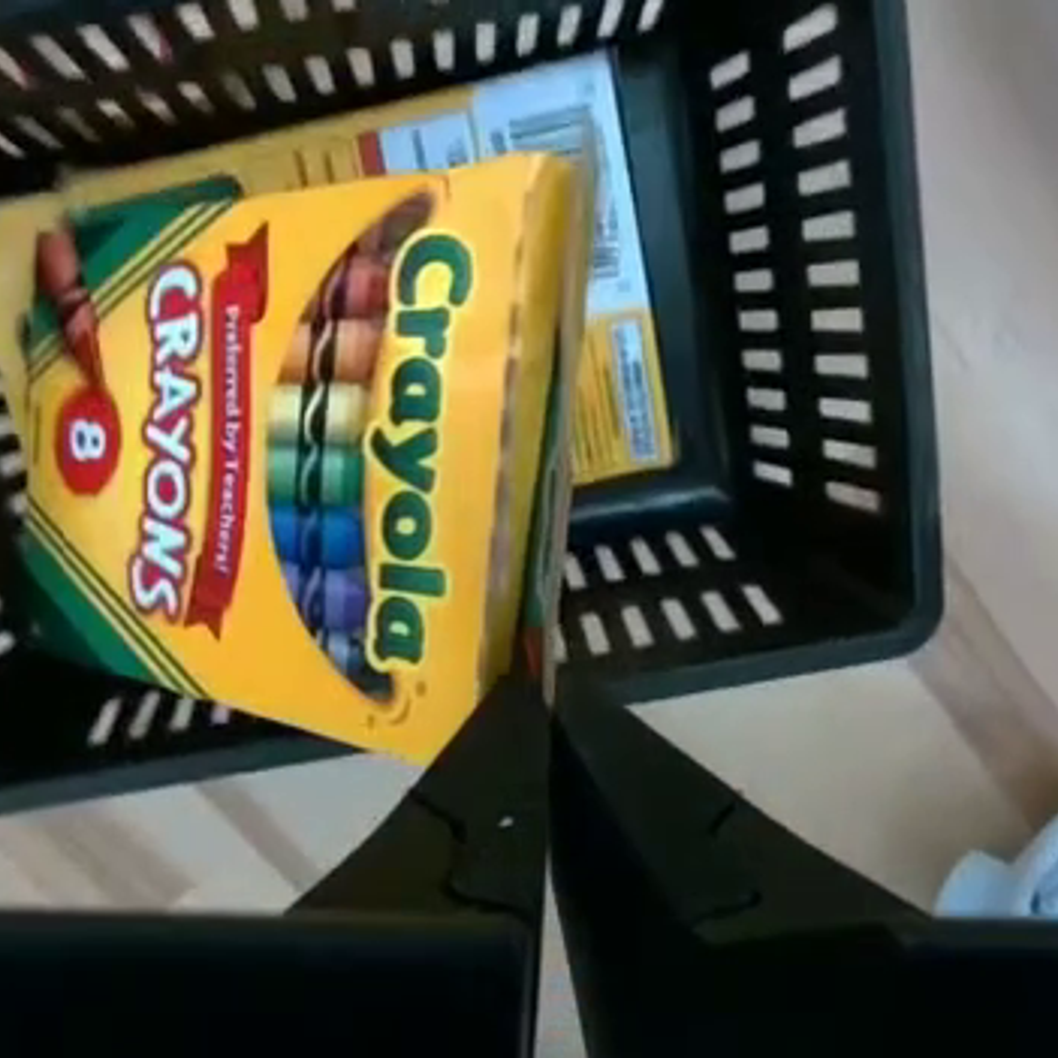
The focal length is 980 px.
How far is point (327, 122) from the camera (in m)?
0.167
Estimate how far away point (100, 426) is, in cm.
14.9
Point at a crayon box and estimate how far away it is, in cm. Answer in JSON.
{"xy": [299, 348], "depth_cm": 12.3}
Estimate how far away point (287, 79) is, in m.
0.150
